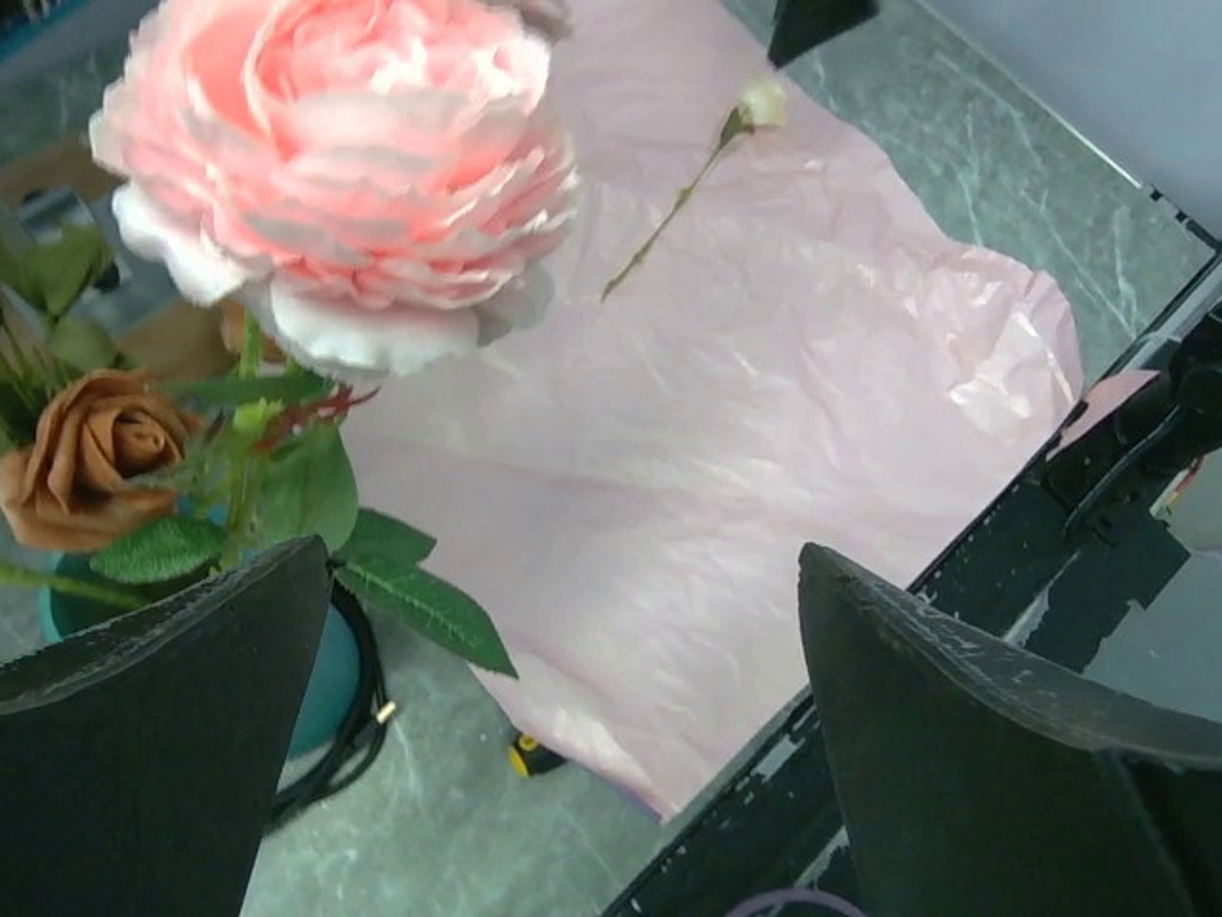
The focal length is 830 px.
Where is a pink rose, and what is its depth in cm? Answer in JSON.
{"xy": [329, 134], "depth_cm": 11.6}
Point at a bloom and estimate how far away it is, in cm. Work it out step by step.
Position in the image: (115, 428)
Endpoints: (41, 421), (153, 519)
Span in the image = sqrt((153 - 41)^2 + (519 - 421)^2) = 149 px
True span: about 3.5 cm
Depth = focal length * true span / span in the image = 830 * 3.5 / 149 = 19.5 cm
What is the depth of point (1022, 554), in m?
0.586
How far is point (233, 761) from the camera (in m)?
0.111
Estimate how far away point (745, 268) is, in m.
0.641
